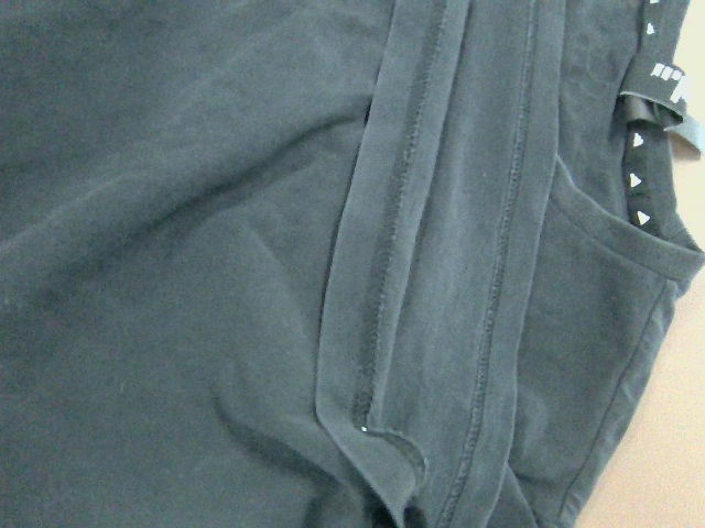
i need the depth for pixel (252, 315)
Close to 19.2 cm.
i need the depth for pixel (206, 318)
Close to 18.9 cm.
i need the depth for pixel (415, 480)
Close to 19.9 cm.
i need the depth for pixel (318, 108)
Close to 20.9 cm.
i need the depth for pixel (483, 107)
Close to 23.0 cm.
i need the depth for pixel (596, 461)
Close to 23.4 cm.
